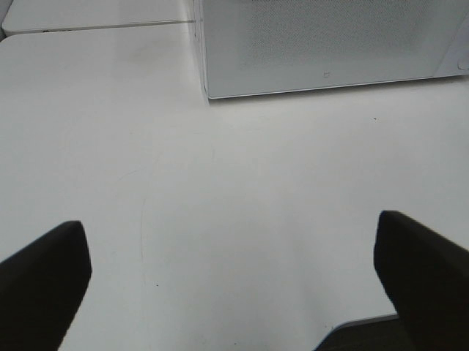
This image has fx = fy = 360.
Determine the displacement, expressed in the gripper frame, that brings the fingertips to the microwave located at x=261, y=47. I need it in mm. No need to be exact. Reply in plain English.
42 mm right, 42 mm up and 390 mm forward in the gripper frame.
